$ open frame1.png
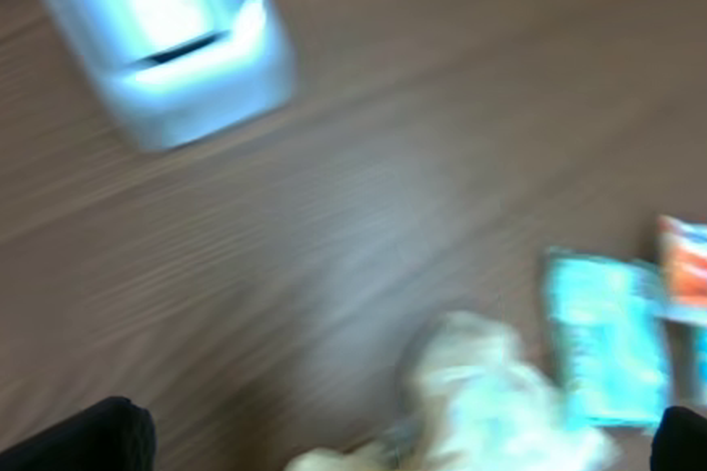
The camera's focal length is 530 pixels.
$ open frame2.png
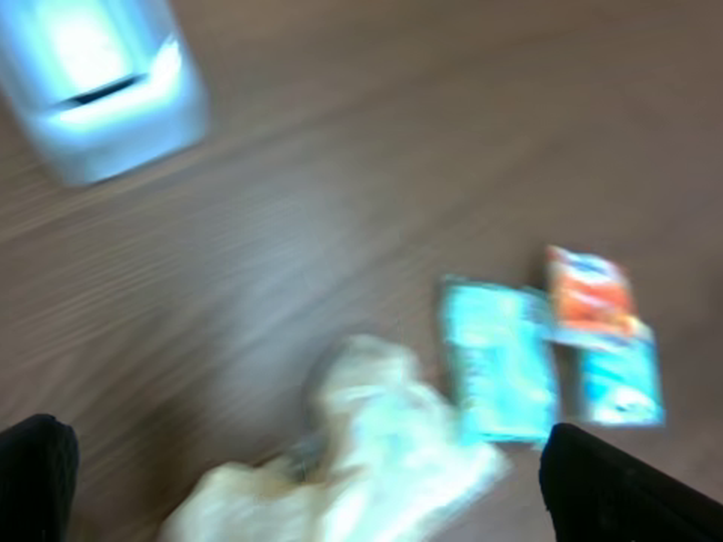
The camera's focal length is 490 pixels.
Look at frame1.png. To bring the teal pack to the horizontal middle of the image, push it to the left.
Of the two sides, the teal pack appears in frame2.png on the right.
